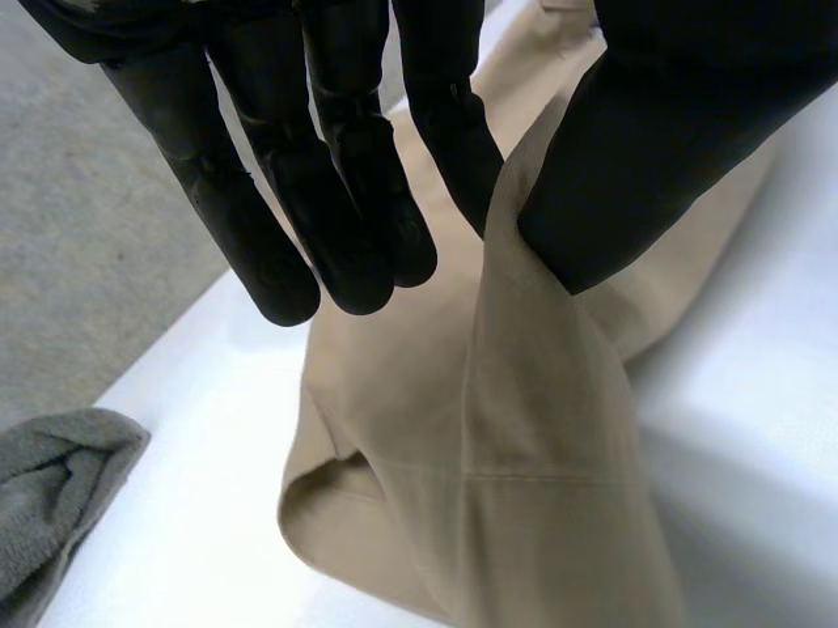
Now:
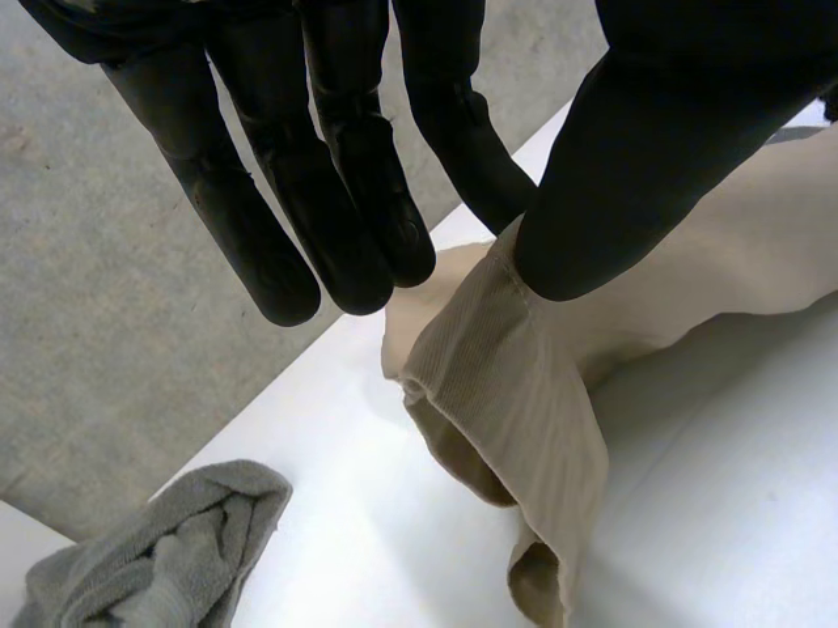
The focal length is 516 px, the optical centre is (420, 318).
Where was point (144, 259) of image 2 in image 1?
out of view
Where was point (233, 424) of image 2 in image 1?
[117, 383]
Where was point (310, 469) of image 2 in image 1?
[173, 413]
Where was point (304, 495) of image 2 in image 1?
[162, 442]
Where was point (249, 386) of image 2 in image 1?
[135, 341]
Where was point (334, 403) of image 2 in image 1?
[210, 342]
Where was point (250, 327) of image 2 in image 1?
[129, 273]
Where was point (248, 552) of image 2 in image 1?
[88, 512]
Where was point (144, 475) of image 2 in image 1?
hidden
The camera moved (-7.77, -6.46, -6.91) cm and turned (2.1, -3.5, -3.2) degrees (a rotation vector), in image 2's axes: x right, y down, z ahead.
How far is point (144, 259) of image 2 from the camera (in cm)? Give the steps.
Same point in image 1: out of view, so can't triangulate
Estimated depth ≈ 64.2 cm
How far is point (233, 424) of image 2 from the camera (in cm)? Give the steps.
Same point in image 1: (117, 383)
Lens distortion: small
With the camera's turn undone = (117, 383) rotated by (-2.1, 3.5, 3.2) degrees = (153, 384)
Disparity in x = 153 - 233 = -80 px
Pixels from centre = 153 - 420 = -267 px
Depth = (focal length · move right - pixels from centre · move ahead) / disparity = (516 · (-7.77) - (-267) · (-6.91)) / (-80) = (-4009.32 - 1844.97) / (-80) = -5854.29 / (-80) = 73.2 cm
